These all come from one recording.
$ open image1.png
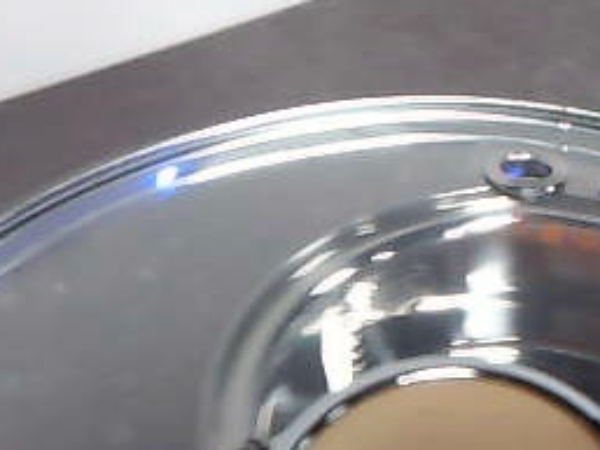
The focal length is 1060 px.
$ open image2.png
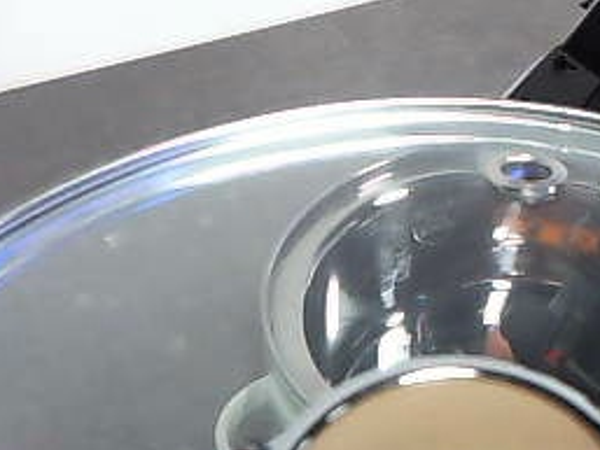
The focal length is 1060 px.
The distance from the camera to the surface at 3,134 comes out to 33.7 inches.
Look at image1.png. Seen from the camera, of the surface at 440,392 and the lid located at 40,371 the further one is the lid located at 40,371.
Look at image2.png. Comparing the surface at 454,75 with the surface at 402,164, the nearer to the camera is the surface at 402,164.
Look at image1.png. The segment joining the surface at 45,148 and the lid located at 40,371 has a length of 25.2 inches.
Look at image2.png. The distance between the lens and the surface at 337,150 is 8.3 inches.
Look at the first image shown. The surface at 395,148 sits 8.0 inches from the camera.
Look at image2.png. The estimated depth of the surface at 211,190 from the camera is 8.3 inches.
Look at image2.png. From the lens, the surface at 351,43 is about 36.0 inches away.
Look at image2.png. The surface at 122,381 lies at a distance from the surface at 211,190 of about 13.1 inches.
